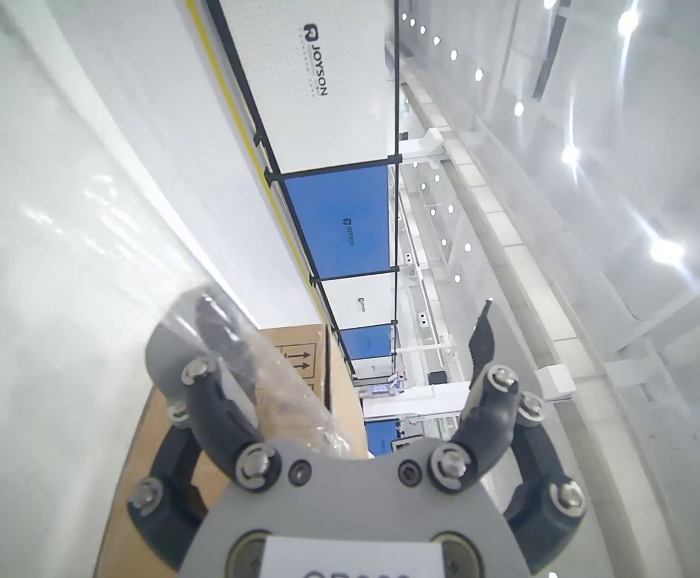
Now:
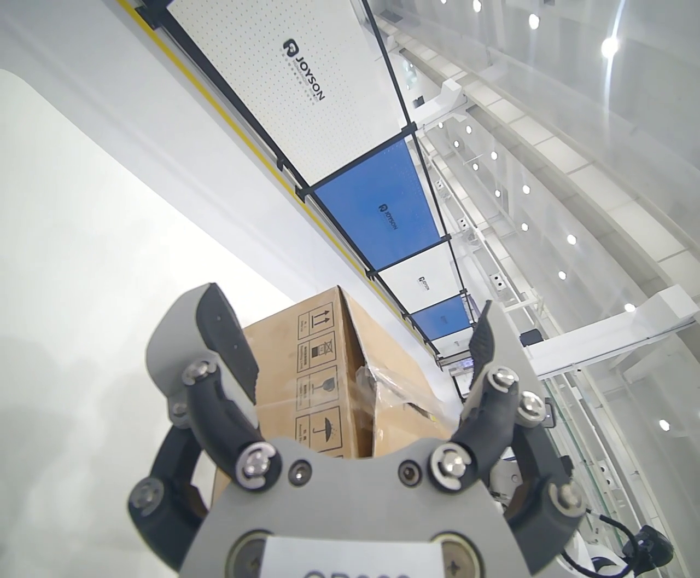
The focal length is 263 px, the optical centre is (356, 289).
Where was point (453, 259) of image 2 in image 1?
[395, 290]
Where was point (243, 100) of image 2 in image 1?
[241, 59]
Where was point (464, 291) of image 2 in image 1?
[394, 322]
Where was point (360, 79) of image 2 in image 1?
[366, 94]
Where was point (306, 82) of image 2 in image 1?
[313, 72]
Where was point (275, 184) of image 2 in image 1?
[246, 157]
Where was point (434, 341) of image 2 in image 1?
[353, 361]
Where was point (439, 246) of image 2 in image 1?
[386, 274]
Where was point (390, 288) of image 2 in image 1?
[328, 300]
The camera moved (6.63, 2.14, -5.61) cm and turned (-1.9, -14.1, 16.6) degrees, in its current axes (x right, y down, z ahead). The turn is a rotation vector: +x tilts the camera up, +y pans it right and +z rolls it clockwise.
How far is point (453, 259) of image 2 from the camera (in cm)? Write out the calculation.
Same point in image 1: (395, 290)
Lens distortion: small
Corrected for the turn = (395, 290) rotated by (1.9, 14.1, -16.6) degrees = (461, 259)
Shift in x = 461 - 453 = 8 px, too small to triangulate
Depth by eye ≈ 351.5 cm
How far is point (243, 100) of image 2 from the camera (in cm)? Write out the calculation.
Same point in image 1: (241, 59)
Lens distortion: too large to triangulate
Depth by eye ≈ 180.1 cm
